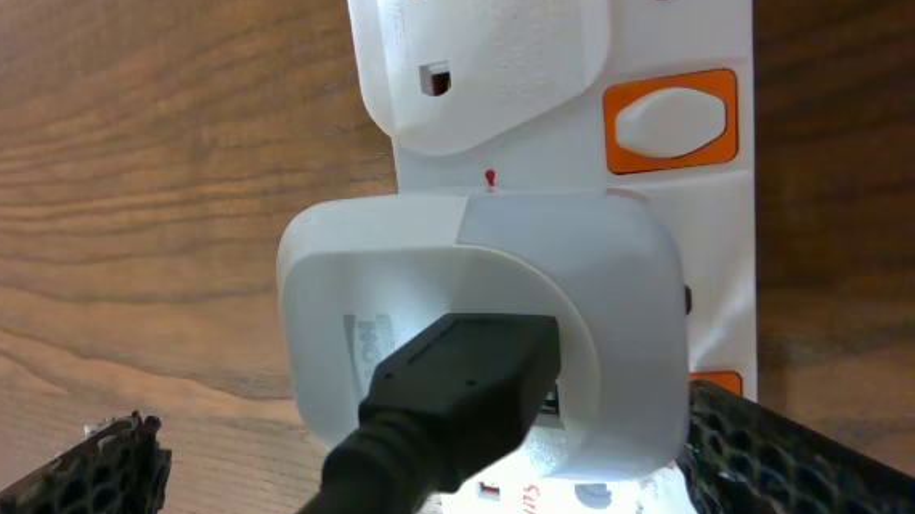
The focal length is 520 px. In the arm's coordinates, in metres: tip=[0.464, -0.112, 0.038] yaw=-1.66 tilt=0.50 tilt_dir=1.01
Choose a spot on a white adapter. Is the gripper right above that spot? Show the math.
White adapter: pixel (482, 289)
Where the gripper would land: (480, 349)
Offset right in the image ≈ 0.018 m
Offset up in the image ≈ 0.034 m
Image right, in the arm's axes = (cos(yaw), sin(yaw)) = (cos(-1.66), sin(-1.66)) = (-0.089, -0.996)
Image up, in the arm's axes = (-sin(yaw), cos(yaw)) = (0.996, -0.089)
Move = offset right · image right + offset up · image up = 0.018 · (-0.089, -0.996) + 0.034 · (0.996, -0.089) = (0.032, -0.021) m
New position = tip + move = (0.464, -0.112) + (0.032, -0.021) = (0.496, -0.133) m
Distance to move = √(0.032² + (-0.021)²) = 0.038 m
Lined up (within 0.02 m)? 0.038 ≥ 0.02, so no
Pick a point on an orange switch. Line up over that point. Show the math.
Orange switch: pixel (671, 121)
Where the gripper would land: (480, 349)
Offset right in the image ≈ 0.039 m
Offset up in the image ≈ 0.058 m
Image right, in the arm's axes = (cos(yaw), sin(yaw)) = (cos(-1.66), sin(-1.66)) = (-0.089, -0.996)
Image up, in the arm's axes = (-sin(yaw), cos(yaw)) = (0.996, -0.089)
Move = offset right · image right + offset up · image up = 0.039 · (-0.089, -0.996) + 0.058 · (0.996, -0.089) = (0.054, -0.044) m
New position = tip + move = (0.464, -0.112) + (0.054, -0.044) = (0.518, -0.156) m
Distance to move = √(0.054² + (-0.044)²) = 0.070 m
Lined up before the move (within 0.02 m)? 0.070 ≥ 0.02, so no
